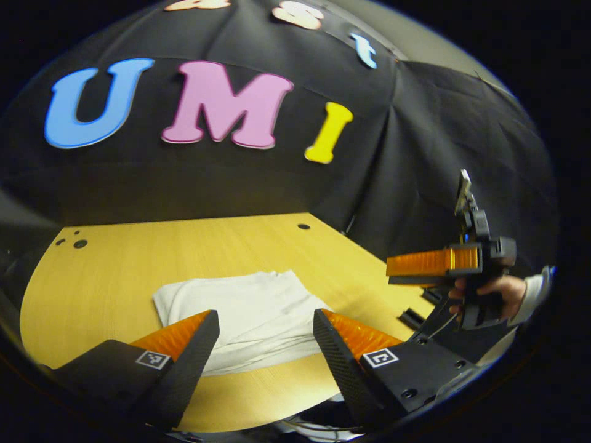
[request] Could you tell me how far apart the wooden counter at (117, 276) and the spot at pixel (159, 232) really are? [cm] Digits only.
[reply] 24.8
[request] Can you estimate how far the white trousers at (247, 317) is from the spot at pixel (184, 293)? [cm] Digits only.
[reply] 14.2
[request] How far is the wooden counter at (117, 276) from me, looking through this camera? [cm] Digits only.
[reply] 31.1
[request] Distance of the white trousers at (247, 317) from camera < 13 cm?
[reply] no
